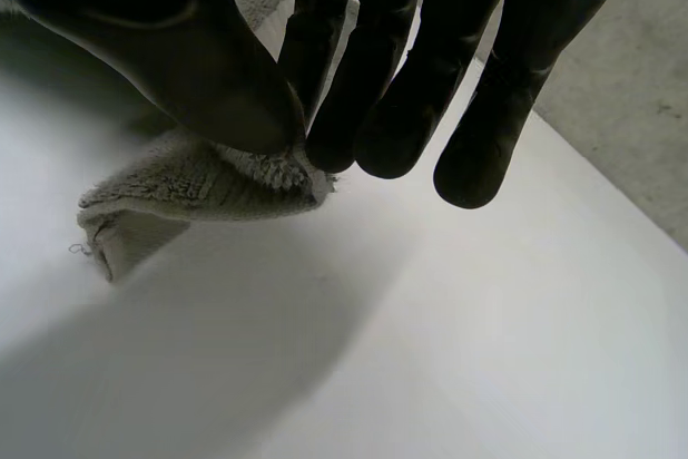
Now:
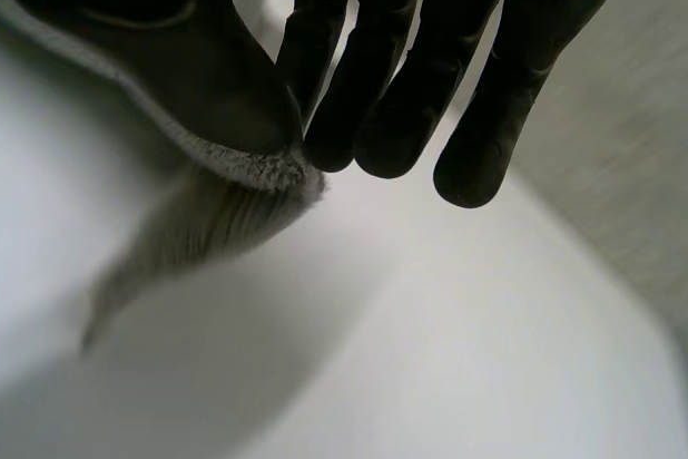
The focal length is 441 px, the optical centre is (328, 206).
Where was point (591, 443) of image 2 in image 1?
[663, 401]
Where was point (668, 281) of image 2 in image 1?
out of view
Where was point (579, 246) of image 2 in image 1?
[632, 203]
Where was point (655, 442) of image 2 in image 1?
out of view
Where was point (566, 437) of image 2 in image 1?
[636, 393]
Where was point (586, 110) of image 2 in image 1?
[640, 56]
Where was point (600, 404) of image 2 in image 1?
[668, 362]
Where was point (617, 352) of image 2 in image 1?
[680, 310]
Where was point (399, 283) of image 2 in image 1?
[454, 233]
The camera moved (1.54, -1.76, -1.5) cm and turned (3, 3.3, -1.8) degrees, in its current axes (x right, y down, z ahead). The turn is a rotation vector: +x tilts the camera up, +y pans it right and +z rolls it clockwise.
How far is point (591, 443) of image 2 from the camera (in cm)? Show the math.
Match in image 1: (663, 401)
Lens distortion: small
Without the rotation = (663, 401) rotated by (-3, -3.3, 1.8) degrees = (626, 431)
Disparity in x = 626 - 591 = 35 px
Pixels from centre = 626 - 328 = 298 px
Depth = (focal length * move right - pixels from centre * move ahead) / disparity = (441 * 1.54 - 298 * (-1.5)) / 35 = (679.14 - (-447)) / 35 = 1126.14 / 35 = 32.2 cm
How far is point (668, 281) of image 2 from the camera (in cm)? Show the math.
Match in image 1: out of view, so can't triangulate
Estimated depth ≈ 59.8 cm
